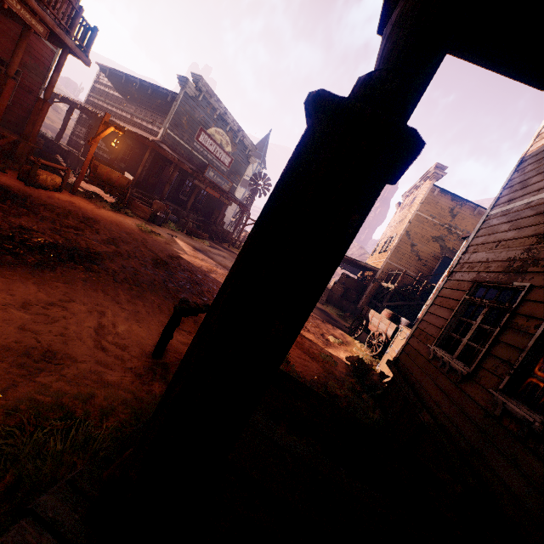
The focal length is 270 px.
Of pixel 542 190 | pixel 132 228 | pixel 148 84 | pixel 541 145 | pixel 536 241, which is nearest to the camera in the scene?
pixel 536 241

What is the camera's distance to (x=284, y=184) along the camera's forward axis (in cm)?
85

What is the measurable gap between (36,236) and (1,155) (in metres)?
7.06

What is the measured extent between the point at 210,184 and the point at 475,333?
18657 millimetres

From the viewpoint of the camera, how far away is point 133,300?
5020 mm

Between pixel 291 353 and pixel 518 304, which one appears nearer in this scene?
pixel 518 304

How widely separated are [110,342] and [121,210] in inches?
412

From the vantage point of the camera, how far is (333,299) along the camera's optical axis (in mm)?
20703

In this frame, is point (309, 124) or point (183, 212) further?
point (183, 212)

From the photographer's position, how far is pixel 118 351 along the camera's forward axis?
3.46 m

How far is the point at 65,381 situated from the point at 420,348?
5968 mm

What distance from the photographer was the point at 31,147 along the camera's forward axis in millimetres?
10422

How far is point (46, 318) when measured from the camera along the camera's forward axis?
11.1 feet

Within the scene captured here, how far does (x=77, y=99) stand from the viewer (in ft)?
247

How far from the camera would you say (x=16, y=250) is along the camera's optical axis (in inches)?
179

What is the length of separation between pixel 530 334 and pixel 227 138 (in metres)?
22.7

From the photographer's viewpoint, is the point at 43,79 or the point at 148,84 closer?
the point at 43,79

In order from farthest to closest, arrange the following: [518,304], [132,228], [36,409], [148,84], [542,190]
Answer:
[148,84]
[132,228]
[542,190]
[518,304]
[36,409]

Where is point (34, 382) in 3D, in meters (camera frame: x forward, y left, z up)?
(2.51, 2.19, -1.02)

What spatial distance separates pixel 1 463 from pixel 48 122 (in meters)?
45.3

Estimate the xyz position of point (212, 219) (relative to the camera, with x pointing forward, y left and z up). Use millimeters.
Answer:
(23812, 5246, 4576)

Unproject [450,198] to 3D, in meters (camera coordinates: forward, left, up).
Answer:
(19.16, -12.54, 5.18)

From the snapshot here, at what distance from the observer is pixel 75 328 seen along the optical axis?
345 centimetres
